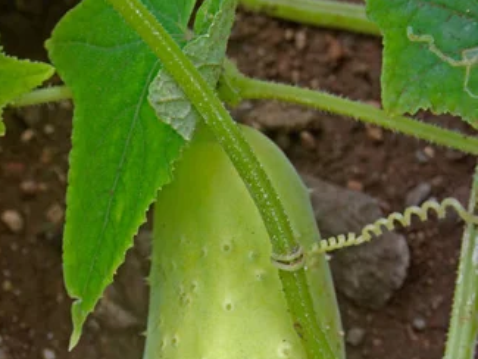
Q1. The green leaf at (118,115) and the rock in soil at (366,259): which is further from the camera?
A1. The rock in soil is further away.

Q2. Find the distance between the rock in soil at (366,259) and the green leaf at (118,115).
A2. Best guess: 10.4 centimetres.

